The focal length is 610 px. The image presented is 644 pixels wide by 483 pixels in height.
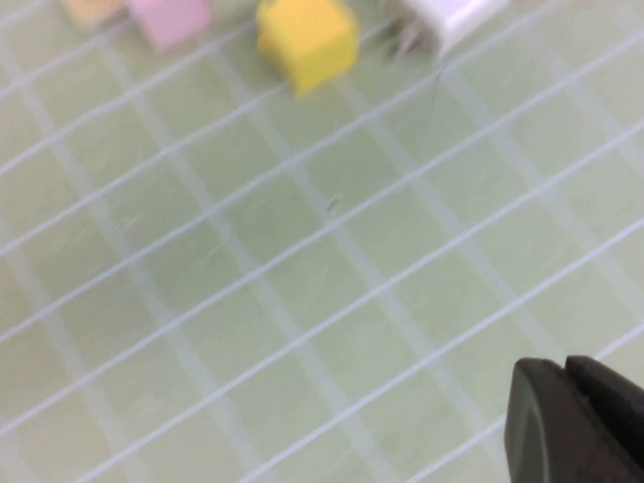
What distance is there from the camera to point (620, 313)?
28.4 centimetres

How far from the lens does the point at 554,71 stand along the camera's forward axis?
0.317 meters

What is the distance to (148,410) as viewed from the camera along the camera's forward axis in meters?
0.284

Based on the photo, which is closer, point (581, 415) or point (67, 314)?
point (581, 415)

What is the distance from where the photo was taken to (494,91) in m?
0.316

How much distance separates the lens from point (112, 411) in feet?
0.936

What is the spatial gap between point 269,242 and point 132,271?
0.068 m

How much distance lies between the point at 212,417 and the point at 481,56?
0.225 meters

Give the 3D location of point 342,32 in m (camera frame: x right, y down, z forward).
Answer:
(0.009, -0.102, 0.291)

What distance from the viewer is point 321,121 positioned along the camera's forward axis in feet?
1.041

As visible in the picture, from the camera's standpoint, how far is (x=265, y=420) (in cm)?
28.0

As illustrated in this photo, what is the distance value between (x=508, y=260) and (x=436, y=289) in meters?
0.037

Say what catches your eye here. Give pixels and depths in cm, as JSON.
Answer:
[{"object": "gridded green counter", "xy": [302, 302], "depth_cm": 29.3}]

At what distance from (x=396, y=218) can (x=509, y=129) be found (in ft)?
0.243

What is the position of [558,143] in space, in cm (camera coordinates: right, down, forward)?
(11.7, -5.2, 30.8)

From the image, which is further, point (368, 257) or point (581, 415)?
point (368, 257)

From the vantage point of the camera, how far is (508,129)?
31.0cm
